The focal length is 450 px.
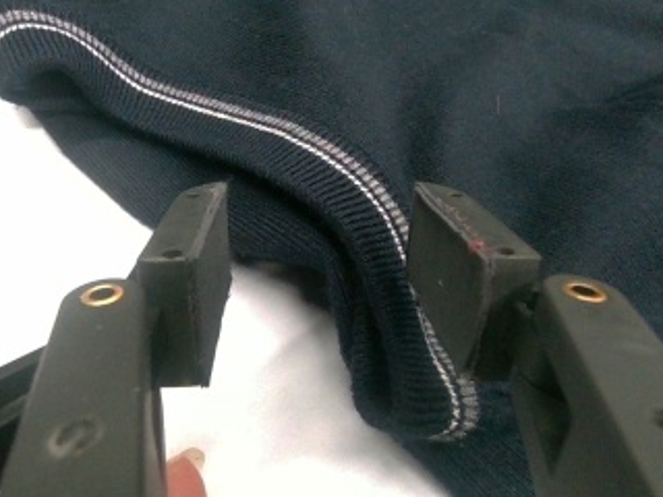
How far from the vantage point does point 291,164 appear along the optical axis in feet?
0.38

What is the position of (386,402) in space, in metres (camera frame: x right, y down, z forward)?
(0.014, 0.041, 0.119)

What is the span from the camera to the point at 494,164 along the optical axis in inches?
6.88

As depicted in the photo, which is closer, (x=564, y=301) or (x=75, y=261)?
(x=564, y=301)

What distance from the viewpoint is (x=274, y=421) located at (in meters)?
0.13

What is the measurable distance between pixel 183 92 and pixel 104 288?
3.13 inches

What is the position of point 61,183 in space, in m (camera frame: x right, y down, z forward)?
(-0.095, -0.023, 0.150)

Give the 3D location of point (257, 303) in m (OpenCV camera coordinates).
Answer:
(-0.025, 0.019, 0.152)

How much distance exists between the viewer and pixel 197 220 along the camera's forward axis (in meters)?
0.09

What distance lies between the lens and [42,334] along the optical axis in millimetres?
123

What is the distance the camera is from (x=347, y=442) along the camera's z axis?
13.7 centimetres

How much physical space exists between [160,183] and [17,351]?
6.3cm

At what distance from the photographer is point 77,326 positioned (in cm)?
6.3

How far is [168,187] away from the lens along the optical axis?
13.5cm

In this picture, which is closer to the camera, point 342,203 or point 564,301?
point 564,301

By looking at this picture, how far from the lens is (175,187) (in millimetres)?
134

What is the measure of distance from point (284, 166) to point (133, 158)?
5.7cm

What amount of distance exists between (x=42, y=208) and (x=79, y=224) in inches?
0.58

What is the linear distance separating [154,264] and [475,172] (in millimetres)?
130

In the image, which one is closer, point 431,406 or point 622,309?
point 622,309
